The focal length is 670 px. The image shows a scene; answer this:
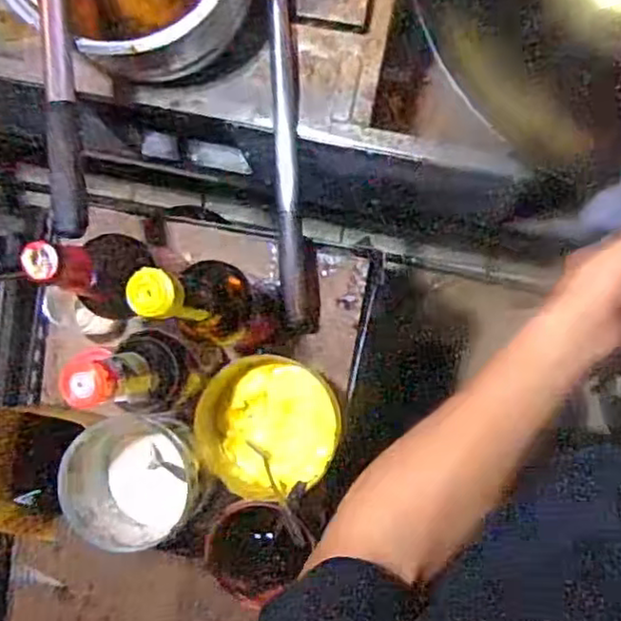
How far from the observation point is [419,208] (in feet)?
2.366

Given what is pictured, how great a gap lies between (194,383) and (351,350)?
0.173 meters

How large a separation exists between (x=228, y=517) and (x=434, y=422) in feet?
0.920

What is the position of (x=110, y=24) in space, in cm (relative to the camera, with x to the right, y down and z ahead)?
(-19.4, -27.3, 70.4)

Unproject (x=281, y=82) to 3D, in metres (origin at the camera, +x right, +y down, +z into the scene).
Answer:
(-0.027, -0.205, 0.657)

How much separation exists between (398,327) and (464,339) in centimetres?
7.2

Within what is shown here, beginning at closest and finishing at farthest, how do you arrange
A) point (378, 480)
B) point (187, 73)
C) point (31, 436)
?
1. point (378, 480)
2. point (187, 73)
3. point (31, 436)

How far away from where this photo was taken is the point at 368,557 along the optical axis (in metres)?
0.414

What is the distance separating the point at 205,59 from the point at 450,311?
33.9 centimetres

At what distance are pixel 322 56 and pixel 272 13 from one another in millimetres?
59

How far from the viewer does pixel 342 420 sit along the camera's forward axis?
2.244 feet

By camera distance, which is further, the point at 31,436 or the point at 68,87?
the point at 31,436

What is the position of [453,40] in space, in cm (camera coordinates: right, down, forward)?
(14.0, -25.9, 70.5)

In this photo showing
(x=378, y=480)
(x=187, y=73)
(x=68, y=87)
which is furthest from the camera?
(x=187, y=73)

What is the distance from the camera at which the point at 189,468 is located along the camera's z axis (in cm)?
59.4

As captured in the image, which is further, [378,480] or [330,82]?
[330,82]

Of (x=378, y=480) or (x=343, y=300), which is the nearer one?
(x=378, y=480)

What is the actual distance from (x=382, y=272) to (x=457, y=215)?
9.7 centimetres

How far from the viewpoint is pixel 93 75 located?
2.281 feet

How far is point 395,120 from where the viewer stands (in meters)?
0.838

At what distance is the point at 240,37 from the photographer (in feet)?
2.170

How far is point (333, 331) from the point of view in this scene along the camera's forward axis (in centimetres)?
71.1

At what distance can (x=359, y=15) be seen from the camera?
0.673 metres
